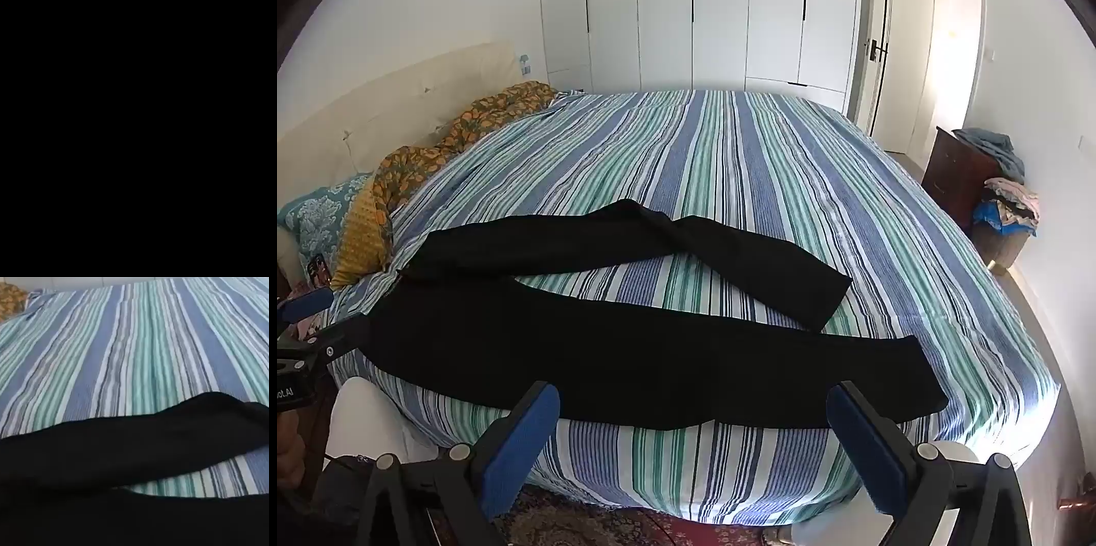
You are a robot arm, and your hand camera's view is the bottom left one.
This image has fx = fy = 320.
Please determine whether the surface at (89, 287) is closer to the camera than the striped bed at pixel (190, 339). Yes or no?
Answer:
no
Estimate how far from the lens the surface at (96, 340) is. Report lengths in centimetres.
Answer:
About 95.9 centimetres.
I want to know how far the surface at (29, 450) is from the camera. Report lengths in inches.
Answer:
21.2 inches, roughly.
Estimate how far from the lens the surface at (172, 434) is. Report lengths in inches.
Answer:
Depth: 20.0 inches.
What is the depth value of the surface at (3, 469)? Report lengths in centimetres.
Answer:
About 48.9 centimetres from the camera.
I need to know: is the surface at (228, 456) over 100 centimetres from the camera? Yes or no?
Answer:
no
